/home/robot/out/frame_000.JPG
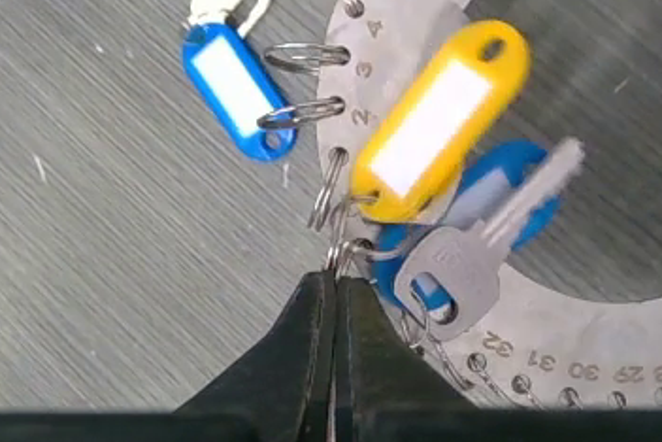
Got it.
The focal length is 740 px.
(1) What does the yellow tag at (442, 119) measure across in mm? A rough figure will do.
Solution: 19
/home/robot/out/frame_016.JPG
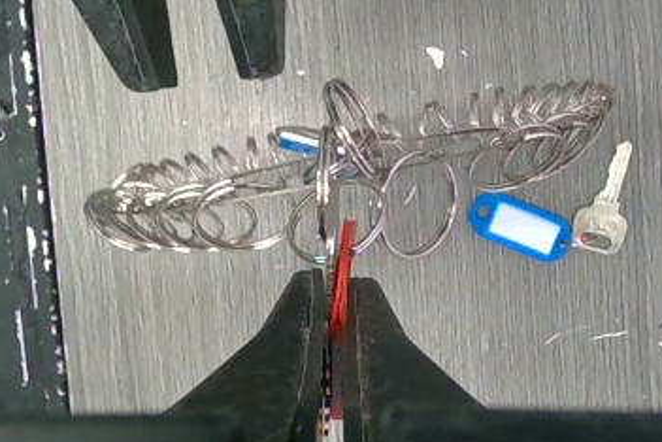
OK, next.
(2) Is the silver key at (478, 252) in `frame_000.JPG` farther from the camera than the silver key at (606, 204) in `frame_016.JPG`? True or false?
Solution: false
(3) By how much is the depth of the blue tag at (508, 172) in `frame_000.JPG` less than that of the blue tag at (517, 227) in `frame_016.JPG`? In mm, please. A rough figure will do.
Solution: 173
